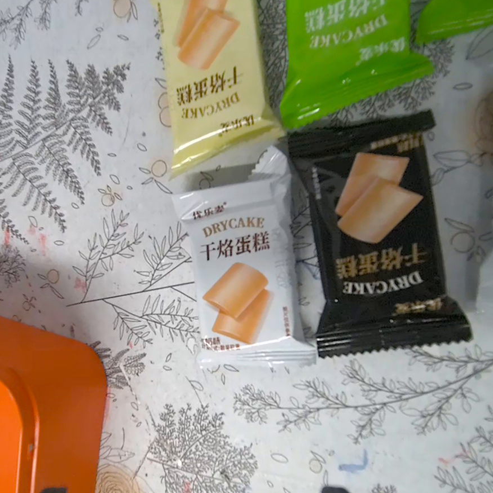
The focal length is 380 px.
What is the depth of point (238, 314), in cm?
16.9
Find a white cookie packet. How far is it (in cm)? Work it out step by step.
Pixel: (237, 218)
Edge pixels: (193, 268), (293, 255)
Size in the image = √((293 - 193)² + (268 - 255)²) = 101 px
Actual size ≈ 4.4 cm
Depth = focal length × actual size / size in the image = 380 × 4.4 / 101 = 16.6 cm
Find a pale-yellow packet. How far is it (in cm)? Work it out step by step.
Pixel: (207, 6)
Edge pixels: (165, 70), (262, 58)
Size in the image = √((262 - 165)² + (70 - 58)²) = 98 px
Actual size ≈ 4.4 cm
Depth = focal length × actual size / size in the image = 380 × 4.4 / 98 = 17.1 cm
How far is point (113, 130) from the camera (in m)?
0.203
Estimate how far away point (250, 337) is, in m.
0.168
